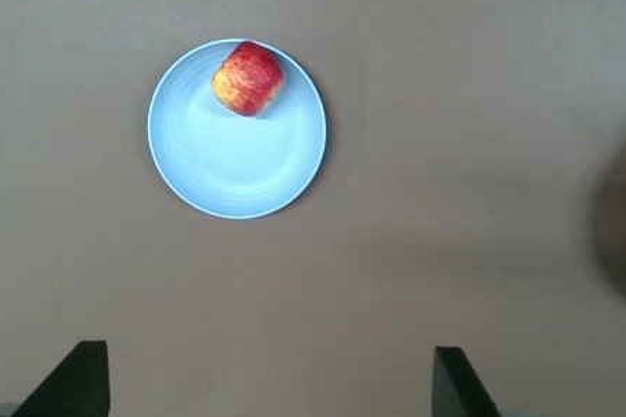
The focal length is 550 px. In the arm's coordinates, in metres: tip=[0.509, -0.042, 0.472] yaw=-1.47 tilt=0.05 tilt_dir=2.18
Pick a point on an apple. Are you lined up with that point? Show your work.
Apple: pixel (246, 84)
Going straight down, the gripper lands at: (317, 176)
Offset right in the image ≈ -0.066 m
Offset up in the image ≈ 0.102 m
Image right, in the arm's axes = (cos(yaw), sin(yaw)) = (cos(-1.47), sin(-1.47)) = (0.101, -0.995)
Image up, in the arm's axes = (-sin(yaw), cos(yaw)) = (0.995, 0.101)
Move = offset right * image right + offset up * image up = -0.066 * (0.101, -0.995) + 0.102 * (0.995, 0.101) = (0.095, 0.076) m
Goal = tip + move = (0.509, -0.042) + (0.095, 0.076) = (0.604, 0.034) m
Distance to move = sqrt(0.095^2 + 0.076^2) = 0.122 m
Lined up (within 0.02 m)? 0.122 >= 0.02, so no
